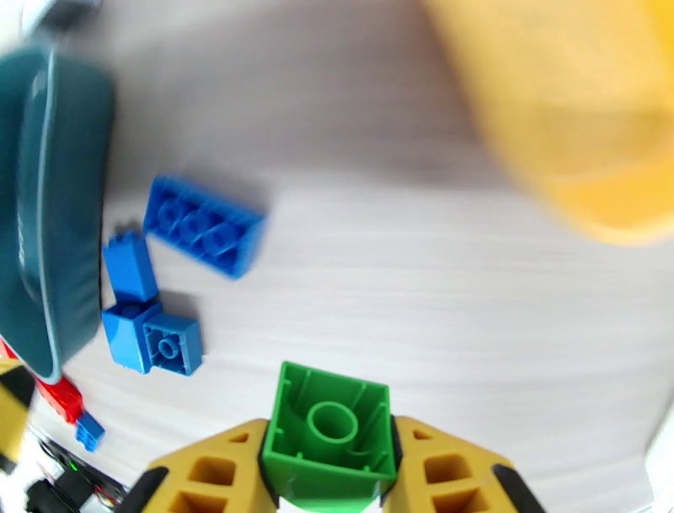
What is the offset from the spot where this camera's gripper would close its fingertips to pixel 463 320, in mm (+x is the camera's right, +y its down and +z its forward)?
(64, -19, 82)

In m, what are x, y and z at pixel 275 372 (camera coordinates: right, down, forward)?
(-0.036, 0.067, 0.205)

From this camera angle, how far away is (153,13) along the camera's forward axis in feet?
0.51

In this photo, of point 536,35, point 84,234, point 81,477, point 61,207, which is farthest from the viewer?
point 81,477

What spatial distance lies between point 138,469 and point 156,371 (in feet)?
0.61

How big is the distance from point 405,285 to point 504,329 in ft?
0.20

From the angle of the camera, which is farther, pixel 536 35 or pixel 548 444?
pixel 548 444

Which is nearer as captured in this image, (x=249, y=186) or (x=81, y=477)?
(x=249, y=186)

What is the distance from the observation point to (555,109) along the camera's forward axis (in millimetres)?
130

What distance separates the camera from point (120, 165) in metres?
0.19

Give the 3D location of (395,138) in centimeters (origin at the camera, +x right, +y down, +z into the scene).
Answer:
(2.8, -5.6, 15.4)

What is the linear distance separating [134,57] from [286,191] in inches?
5.53

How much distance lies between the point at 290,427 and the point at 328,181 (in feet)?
0.38

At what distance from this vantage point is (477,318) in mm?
170

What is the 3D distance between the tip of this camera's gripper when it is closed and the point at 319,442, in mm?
16

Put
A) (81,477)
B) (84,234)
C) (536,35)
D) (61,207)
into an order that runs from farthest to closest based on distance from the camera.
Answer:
(81,477) → (84,234) → (61,207) → (536,35)

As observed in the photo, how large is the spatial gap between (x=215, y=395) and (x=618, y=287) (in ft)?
0.87

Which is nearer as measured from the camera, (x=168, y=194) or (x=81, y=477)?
(x=168, y=194)

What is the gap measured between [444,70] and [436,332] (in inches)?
5.10

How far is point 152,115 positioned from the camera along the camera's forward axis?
0.575 feet

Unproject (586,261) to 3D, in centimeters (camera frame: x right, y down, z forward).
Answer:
(13.2, 0.0, 14.9)

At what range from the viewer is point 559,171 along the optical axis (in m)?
0.14

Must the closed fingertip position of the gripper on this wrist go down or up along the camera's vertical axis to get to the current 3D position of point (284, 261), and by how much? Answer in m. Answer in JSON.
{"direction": "up", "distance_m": 0.048}

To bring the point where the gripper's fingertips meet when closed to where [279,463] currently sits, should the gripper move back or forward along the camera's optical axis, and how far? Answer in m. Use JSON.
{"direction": "back", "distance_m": 0.023}

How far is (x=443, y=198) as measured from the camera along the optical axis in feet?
0.52

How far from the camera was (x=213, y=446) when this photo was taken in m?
0.07

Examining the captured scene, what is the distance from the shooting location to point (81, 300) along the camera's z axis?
0.19 m
